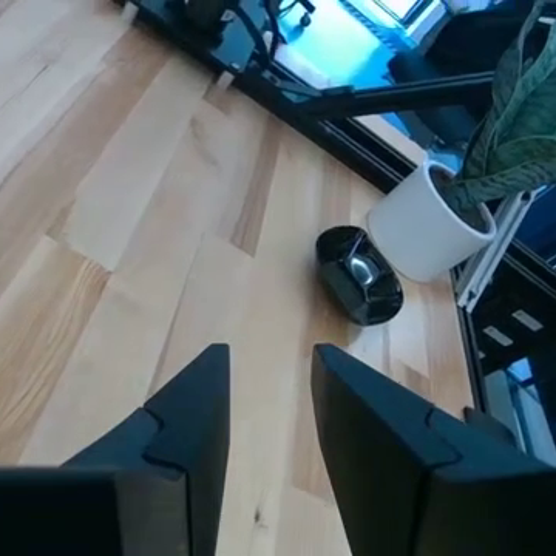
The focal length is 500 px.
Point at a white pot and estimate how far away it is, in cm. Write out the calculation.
Position in the image: (422, 237)
Opposite edges: (395, 187), (460, 261)
Size in pixels = √((460 − 395)² + (261 − 187)²) = 98 px
Physical size ≈ 9.2 cm
Distance from the camera = focal length × physical size ÷ size in pixels = 500 × 9.2 ÷ 98 = 46.9 cm
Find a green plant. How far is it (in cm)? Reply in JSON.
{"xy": [539, 144], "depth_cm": 38.3}
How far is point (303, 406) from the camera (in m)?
0.317
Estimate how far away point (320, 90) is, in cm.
51.2
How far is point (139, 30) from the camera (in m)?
0.465
